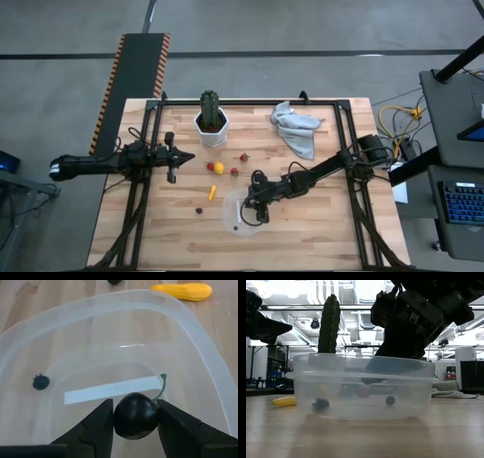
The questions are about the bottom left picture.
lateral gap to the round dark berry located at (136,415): 0.3 cm left
